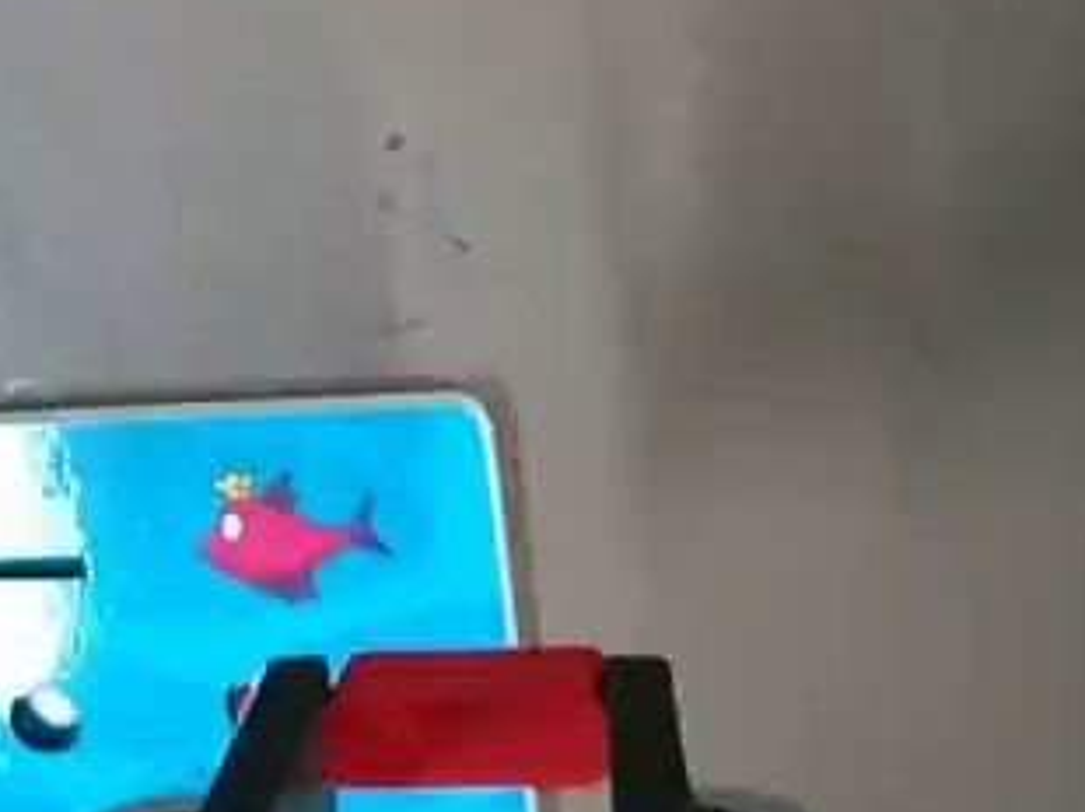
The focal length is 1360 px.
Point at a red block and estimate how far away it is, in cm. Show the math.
Position in the image: (495, 715)
Edge pixels: (467, 656), (467, 785)
Apparent span = 785 - 656 = 129 px
Actual span ≈ 1.4 cm
Depth = focal length × actual span / apparent span = 1360 × 1.4 / 129 = 14.8 cm
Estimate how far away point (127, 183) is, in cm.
20.8
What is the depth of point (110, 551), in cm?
22.0
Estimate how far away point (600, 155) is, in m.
0.200
